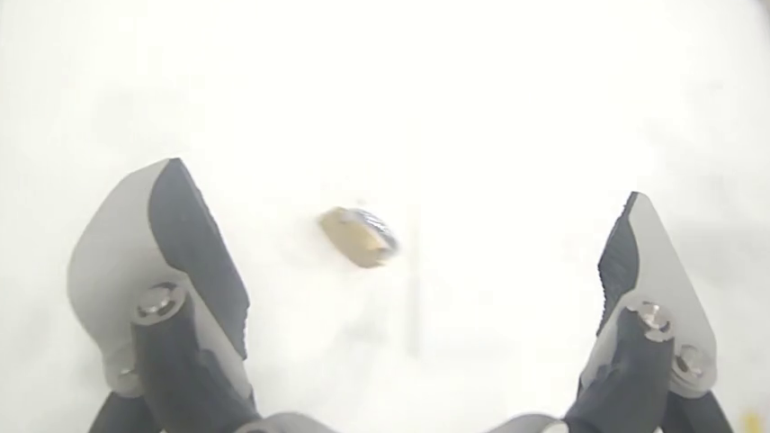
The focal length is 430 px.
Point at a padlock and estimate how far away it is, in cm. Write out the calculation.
Location: (362, 239)
Opposite edges: (335, 207), (385, 264)
Size in the image = √((385 − 335)² + (264 − 207)²) = 76 px
Physical size ≈ 4.5 cm
Distance = focal length × physical size / size in the image = 430 × 4.5 / 76 = 25.5 cm
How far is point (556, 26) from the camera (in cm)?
43.9
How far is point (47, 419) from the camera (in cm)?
18.4
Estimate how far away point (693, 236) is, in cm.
46.8
